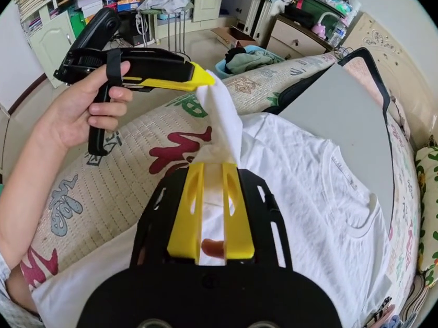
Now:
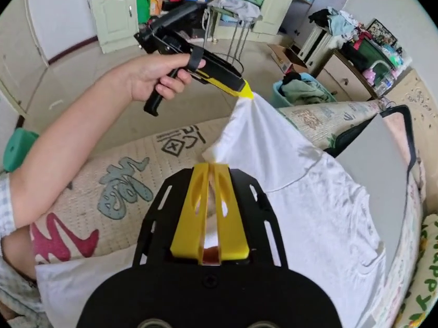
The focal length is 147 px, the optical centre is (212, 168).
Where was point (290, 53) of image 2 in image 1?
[235, 31]
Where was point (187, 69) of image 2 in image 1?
moved
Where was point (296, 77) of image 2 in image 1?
[238, 51]
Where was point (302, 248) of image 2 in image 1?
hidden
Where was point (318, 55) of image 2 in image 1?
[263, 25]
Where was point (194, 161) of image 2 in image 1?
[112, 165]
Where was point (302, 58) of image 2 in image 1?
[248, 33]
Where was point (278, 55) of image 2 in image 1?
[223, 37]
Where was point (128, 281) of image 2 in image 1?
on the gripper
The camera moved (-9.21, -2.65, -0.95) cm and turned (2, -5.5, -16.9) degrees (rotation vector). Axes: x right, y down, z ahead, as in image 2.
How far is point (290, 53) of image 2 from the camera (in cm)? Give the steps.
Same point in image 1: (235, 31)
Lens distortion: too large to triangulate
Estimated depth: about 126.5 cm
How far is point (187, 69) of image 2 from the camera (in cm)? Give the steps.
Same point in image 1: it moved, so can't triangulate
Estimated depth: about 18.7 cm
